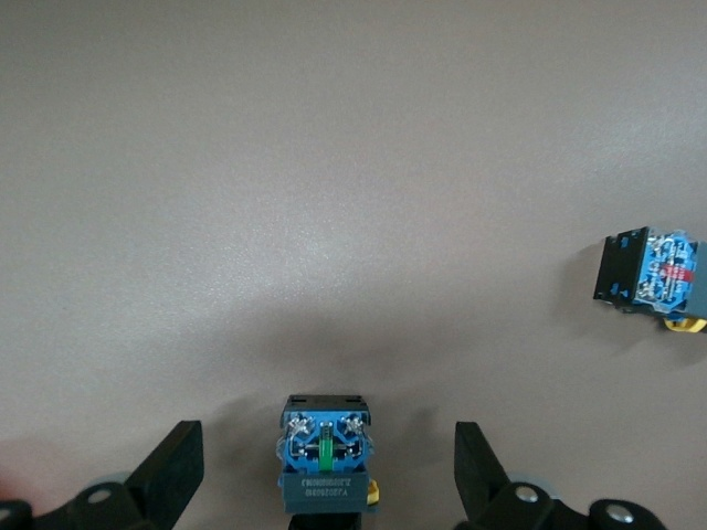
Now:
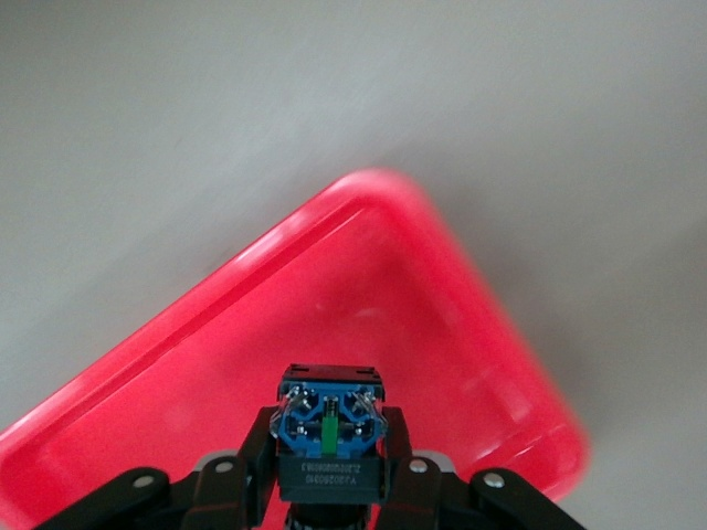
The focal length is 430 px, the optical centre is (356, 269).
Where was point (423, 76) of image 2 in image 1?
[82, 354]
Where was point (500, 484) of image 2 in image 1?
on the gripper
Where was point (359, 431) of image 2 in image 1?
moved
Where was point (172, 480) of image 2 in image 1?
on the gripper
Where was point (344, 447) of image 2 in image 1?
moved
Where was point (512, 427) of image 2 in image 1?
out of view
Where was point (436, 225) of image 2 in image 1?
out of view
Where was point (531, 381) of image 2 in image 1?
out of view
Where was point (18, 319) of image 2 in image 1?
out of view
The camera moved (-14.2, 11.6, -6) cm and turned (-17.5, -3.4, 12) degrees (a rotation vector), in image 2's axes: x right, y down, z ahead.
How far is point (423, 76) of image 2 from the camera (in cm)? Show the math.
Same point in image 1: (82, 354)
Lens distortion: small
Corrected for the turn = (82, 354) rotated by (17.5, 3.4, -12) degrees = (133, 271)
Parallax in x = 133 - 423 = -290 px
Pixels from centre = 133 - 356 = -223 px
Depth = (focal length · move right - pixels from centre · move ahead) / parallax = (430 · (-14.2) - (-223) · (-6)) / (-290) = (-6106 - 1338) / (-290) = -7444 / (-290) = 25.7 cm
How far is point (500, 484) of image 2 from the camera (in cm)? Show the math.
Same point in image 1: it moves with the camera, so can't triangulate
Depth ≈ 10.6 cm
